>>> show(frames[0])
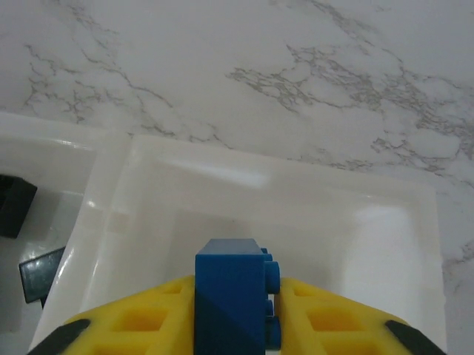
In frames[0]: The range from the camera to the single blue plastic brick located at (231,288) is 7.9 centimeters.
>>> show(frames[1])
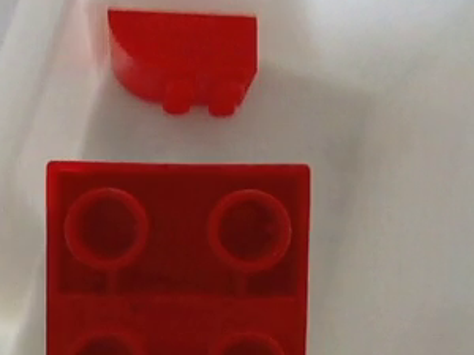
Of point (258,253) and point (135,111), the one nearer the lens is point (258,253).
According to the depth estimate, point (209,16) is 20.2 centimeters from the camera.
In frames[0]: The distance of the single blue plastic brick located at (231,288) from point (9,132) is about 10.4 centimeters.
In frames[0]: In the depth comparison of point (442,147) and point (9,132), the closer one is point (9,132).
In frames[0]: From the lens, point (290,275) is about 17.3 centimeters away.
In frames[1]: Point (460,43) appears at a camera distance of 17.6 centimeters.
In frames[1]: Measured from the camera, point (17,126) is 14.2 centimeters away.
